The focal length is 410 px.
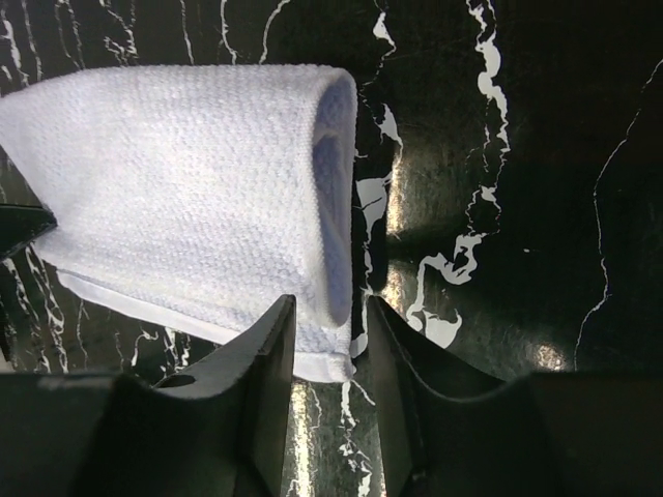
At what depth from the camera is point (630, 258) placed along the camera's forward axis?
12.8 centimetres

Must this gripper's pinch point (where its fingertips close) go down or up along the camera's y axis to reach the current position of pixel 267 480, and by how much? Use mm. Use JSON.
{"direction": "down", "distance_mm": 28}

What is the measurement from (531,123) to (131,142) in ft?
0.566

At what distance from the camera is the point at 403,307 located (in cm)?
17.4

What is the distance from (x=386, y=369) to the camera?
93mm

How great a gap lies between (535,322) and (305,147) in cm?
10.4

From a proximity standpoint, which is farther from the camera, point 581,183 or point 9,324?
point 9,324

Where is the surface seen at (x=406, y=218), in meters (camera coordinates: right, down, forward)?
(0.028, -0.014, 0.162)

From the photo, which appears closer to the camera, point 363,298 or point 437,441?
point 437,441

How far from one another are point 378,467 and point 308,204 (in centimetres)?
14.3

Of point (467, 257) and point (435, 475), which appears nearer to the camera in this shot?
point (435, 475)

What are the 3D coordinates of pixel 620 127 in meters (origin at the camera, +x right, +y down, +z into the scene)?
(0.086, -0.038, 0.121)

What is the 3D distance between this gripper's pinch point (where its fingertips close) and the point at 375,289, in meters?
0.035

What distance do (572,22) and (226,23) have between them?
13.9 cm

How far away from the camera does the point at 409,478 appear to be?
7.0 cm

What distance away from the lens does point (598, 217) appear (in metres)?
0.130

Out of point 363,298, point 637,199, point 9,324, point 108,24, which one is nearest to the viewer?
point 637,199

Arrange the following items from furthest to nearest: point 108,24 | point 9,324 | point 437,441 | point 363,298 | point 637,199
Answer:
1. point 9,324
2. point 108,24
3. point 363,298
4. point 637,199
5. point 437,441

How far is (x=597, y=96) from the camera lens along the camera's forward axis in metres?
0.122

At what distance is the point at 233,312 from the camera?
19.8cm

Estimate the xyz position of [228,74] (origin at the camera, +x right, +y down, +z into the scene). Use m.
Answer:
(-0.042, -0.070, 0.158)

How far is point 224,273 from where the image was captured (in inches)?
7.54

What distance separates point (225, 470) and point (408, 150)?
126 millimetres

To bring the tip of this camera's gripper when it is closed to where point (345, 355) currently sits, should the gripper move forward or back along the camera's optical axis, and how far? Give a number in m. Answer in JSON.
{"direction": "forward", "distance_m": 0.036}

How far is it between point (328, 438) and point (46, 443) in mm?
205

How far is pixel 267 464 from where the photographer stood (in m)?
0.084

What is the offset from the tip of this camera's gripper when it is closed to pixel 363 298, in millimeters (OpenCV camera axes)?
(14, 1, 33)
